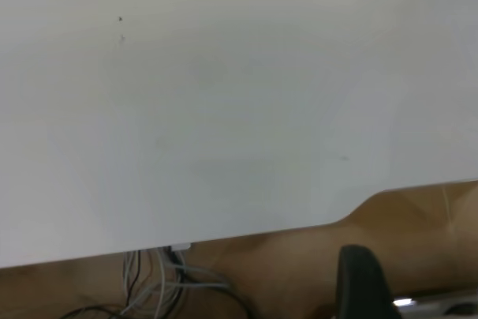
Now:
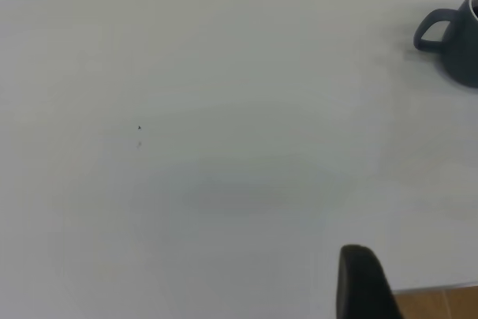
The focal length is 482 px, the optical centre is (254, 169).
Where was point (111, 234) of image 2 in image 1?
[104, 142]
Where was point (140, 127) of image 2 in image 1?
[121, 18]
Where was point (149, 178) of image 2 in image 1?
[137, 79]
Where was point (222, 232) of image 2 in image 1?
[219, 137]
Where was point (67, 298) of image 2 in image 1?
[69, 208]
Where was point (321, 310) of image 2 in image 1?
[320, 211]
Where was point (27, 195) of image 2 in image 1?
[9, 103]
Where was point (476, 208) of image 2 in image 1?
out of view
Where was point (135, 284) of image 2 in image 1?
[135, 192]
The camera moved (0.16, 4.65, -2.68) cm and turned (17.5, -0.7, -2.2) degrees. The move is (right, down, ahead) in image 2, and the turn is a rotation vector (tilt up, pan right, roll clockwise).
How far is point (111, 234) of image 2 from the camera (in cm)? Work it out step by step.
Same point in image 1: (104, 142)
Lens distortion: small
Without the rotation = (104, 142) rotated by (-17.5, 0.7, 2.2) degrees = (105, 286)
Shift in y = 286 − 234 = 52 px
Pixels from centre = 286 − 169 = 117 px
Depth = (focal length × move down − pixels from centre × move ahead) ÷ shift = (482 × 4.65 − 117 × (-2.68)) ÷ 52 = (2241.3 − (-313.56)) ÷ 52 = 2554.86 ÷ 52 = 49.1 cm
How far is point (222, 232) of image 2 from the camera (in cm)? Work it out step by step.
Same point in image 1: (219, 137)
Lens distortion: small
Without the rotation = (219, 137) rotated by (-17.5, 0.7, 2.2) degrees = (222, 285)
Shift in y = 285 − 232 = 53 px
Pixels from centre = 285 − 169 = 116 px
Depth = (focal length × move down − pixels from centre × move ahead) ÷ shift = (482 × 4.65 − 116 × (-2.68)) ÷ 53 = (2241.3 − (-310.88)) ÷ 53 = 2552.18 ÷ 53 = 48.2 cm
